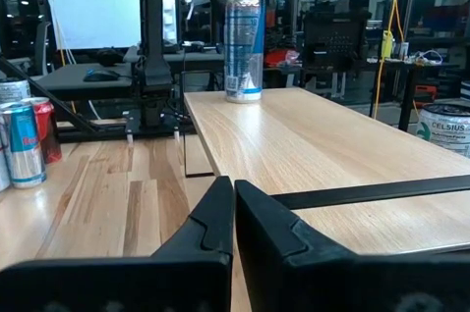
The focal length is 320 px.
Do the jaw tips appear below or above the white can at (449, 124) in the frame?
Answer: below
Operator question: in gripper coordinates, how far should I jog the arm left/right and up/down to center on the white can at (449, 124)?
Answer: right by 9.7in, down by 2.1in
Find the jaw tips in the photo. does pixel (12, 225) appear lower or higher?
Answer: lower
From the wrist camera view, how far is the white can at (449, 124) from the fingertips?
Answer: about 13.3in
